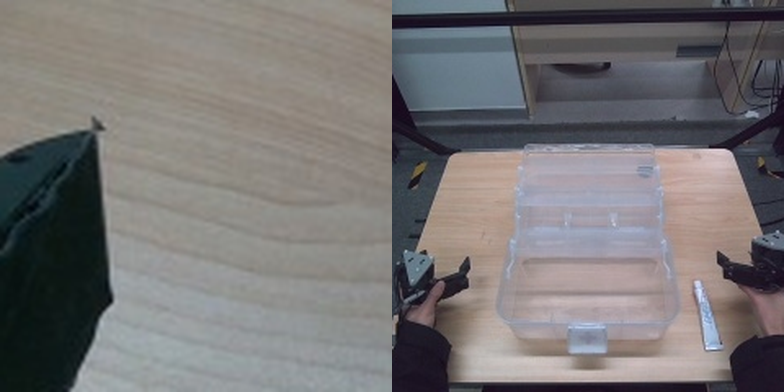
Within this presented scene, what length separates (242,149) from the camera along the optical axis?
192mm

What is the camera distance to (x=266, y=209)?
0.597 ft

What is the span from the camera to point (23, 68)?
0.22 meters

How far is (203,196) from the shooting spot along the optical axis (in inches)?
7.36

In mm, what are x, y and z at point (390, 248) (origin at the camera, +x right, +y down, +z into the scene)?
(44, 12, 171)

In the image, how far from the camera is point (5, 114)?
0.21m

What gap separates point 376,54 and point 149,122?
0.206ft

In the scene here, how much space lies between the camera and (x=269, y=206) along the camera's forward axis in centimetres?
18.2

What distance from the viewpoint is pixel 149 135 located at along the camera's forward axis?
7.86 inches

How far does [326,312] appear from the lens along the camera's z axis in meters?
0.17

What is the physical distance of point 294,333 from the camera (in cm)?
16.5

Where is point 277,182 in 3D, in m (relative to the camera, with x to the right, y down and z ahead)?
(0.020, -0.003, 0.186)

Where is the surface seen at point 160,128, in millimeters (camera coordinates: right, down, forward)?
(-8, -17, 200)
